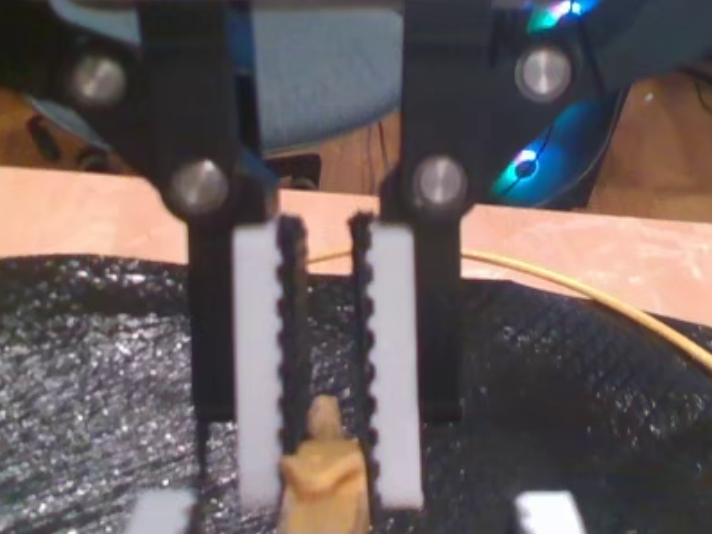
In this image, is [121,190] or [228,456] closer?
[228,456]

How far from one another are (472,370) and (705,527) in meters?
0.12

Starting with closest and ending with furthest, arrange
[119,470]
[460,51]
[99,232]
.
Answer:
[460,51] → [119,470] → [99,232]

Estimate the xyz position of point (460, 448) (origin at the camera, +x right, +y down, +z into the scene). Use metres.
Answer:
(0.046, 0.081, 0.486)

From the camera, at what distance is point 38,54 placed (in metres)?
0.15

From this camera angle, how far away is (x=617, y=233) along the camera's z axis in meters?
0.76

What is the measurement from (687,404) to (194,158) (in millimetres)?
426

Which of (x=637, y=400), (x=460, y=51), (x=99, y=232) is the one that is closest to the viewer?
(x=460, y=51)

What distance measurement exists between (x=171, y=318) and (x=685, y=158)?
198.9cm

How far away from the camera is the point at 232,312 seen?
0.512 feet

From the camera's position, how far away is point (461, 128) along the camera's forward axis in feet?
0.49

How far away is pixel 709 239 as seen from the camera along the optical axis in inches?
30.11

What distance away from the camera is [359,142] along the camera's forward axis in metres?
2.13

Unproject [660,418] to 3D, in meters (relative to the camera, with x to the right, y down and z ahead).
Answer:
(0.144, 0.072, 0.517)

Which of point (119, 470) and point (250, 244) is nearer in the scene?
point (250, 244)

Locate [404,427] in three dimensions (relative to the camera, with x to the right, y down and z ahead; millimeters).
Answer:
(7, 22, 153)

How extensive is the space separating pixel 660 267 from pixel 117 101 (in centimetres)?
62.8

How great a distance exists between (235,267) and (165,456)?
0.33 m

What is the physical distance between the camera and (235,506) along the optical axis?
453 millimetres

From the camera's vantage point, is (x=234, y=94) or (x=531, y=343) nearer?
(x=234, y=94)

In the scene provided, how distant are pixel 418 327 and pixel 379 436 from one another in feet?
0.05

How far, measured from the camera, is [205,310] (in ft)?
0.51

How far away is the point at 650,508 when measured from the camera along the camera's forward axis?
1.564ft
